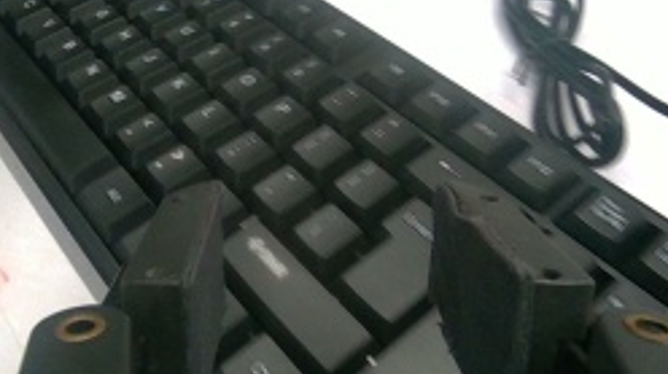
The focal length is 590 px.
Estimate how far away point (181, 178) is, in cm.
17.3
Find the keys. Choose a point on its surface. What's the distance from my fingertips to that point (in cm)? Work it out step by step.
Where the fingertips would meet: pixel (322, 229), depth ~ 11.2 cm
Keys: pixel (286, 197), depth ~ 16.6 cm
Forward = object depth - fingertip depth = 16.6 - 11.2 = 5.4 cm
Right of the fingertips ~ -0.6 cm
Down from the fingertips ~ -0.6 cm
Distance = sqrt(forward**2 + right**2 + down**2) = sqrt(5.4**2 + (-0.6)**2 + (-0.6)**2) = 5.5 cm
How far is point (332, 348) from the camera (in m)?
0.139
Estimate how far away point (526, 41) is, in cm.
23.4
